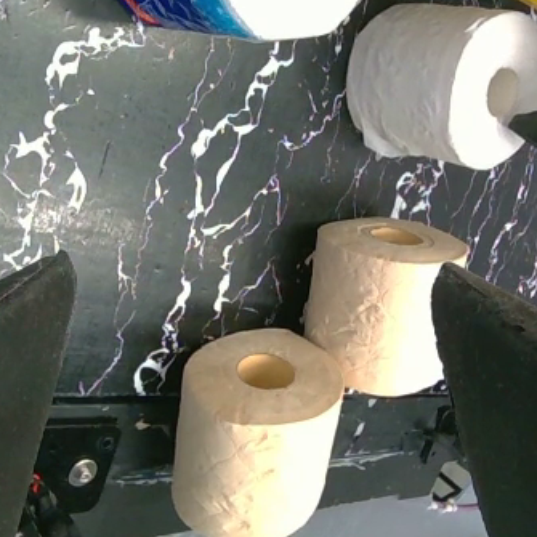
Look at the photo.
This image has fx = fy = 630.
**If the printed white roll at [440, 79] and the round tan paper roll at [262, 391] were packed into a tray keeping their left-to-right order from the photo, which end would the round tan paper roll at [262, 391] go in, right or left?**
Left.

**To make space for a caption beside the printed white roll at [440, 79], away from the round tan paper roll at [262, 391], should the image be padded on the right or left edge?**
Right.

